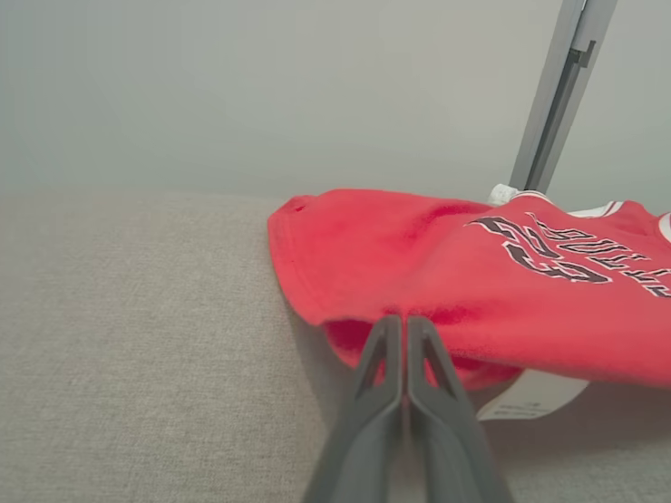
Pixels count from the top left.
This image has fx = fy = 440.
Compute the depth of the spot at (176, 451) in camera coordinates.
Close to 18.6 centimetres.
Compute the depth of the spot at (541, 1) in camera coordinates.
Close to 55.3 centimetres.
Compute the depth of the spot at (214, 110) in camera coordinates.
Close to 64.5 centimetres.
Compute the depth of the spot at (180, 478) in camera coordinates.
Close to 17.6 centimetres.
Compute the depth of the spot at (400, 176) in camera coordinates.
Close to 67.6 centimetres.
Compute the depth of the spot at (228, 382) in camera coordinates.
Close to 21.7 centimetres.
